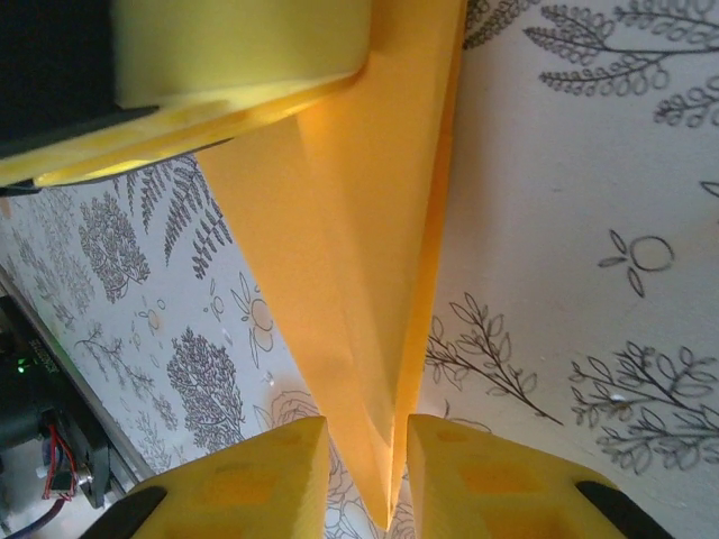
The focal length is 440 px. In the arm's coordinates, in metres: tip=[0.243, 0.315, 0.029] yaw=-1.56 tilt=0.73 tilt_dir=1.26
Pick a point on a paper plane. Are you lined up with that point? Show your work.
Paper plane: at (362, 270)
Going straight down, the gripper lands at: (391, 419)
Offset right in the picture ≈ -0.007 m
Offset up in the picture ≈ 0.034 m
Picture right, in the arm's axes = (cos(yaw), sin(yaw)) = (cos(-1.56), sin(-1.56)) = (0.011, -1.000)
Picture up, in the arm's axes = (-sin(yaw), cos(yaw)) = (1.000, 0.011)
Move = offset right · picture right + offset up · picture up = -0.007 · (0.011, -1.000) + 0.034 · (1.000, 0.011) = (0.034, 0.007) m
New position = tip + move = (0.243, 0.315) + (0.034, 0.007) = (0.277, 0.322) m
Length of the move = √(0.034² + 0.007²) = 0.035 m
Lined up (within 0.02 m)? 0.035 ≥ 0.02, so no
